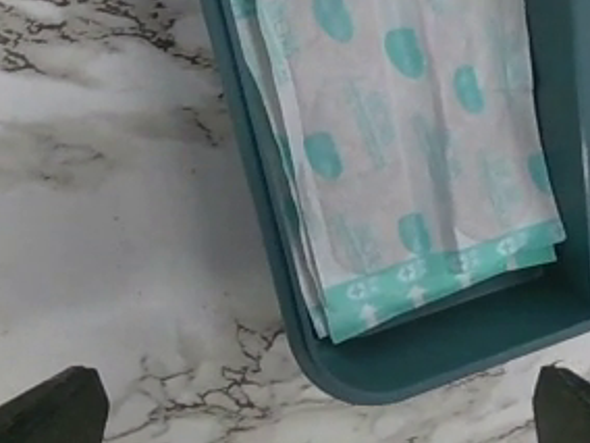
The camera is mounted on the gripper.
(1) What depth would a depth sensor at the camera report for the spot at pixel (138, 169)?
Solution: Approximately 189 millimetres
(2) What's the range from the camera to the spot at pixel (246, 92)?
Solution: Approximately 163 millimetres
(3) please estimate depth for the spot at pixel (537, 50)
Solution: Approximately 198 millimetres
(4) How far back from the lens is the spot at pixel (36, 340)?
Solution: Approximately 194 millimetres
